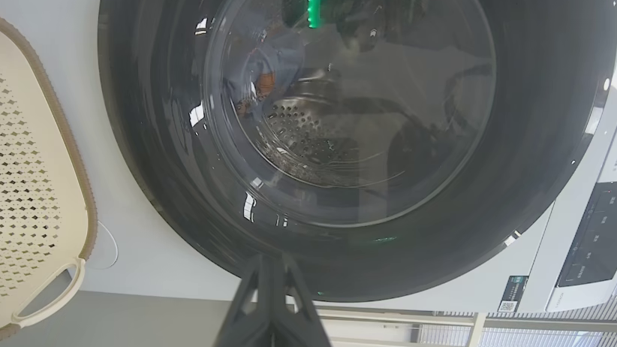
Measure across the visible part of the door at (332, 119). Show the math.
Actual size ≈ 44.1 cm
Edge pixels: (109, 119), (586, 119)
Size in pixels = 586 - 109 = 477 px
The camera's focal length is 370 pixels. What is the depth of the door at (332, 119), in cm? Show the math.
Depth = focal length · actual size / size in pixels = 370 · 44.1 / 477 = 34.2 cm
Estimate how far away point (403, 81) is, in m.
0.364
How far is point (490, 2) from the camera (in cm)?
30.1
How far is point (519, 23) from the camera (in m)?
0.295
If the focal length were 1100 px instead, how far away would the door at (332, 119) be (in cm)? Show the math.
Depth = focal length · actual size / size in pixels = 1100 · 44.1 / 477 = 101.7 cm
